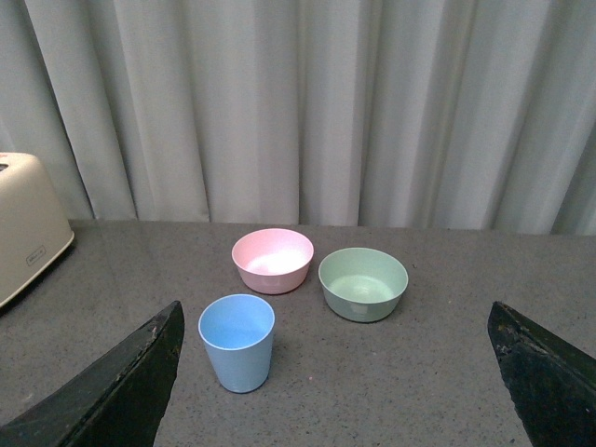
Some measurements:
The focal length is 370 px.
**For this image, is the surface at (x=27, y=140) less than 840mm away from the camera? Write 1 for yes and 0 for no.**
1

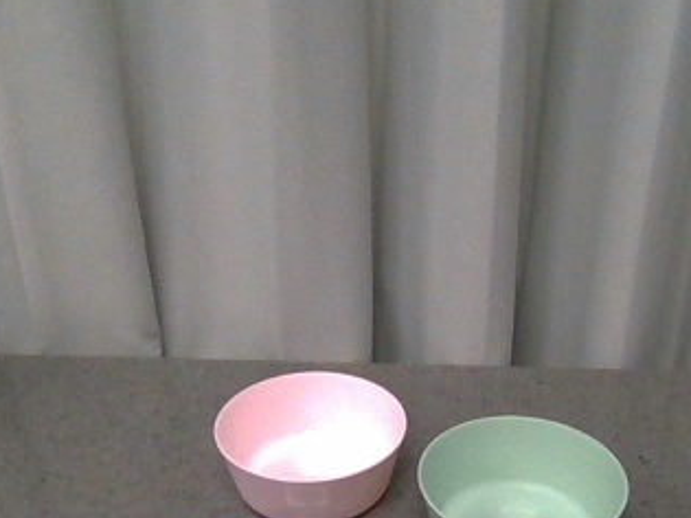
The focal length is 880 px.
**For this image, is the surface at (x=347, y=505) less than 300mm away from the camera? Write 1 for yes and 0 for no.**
0

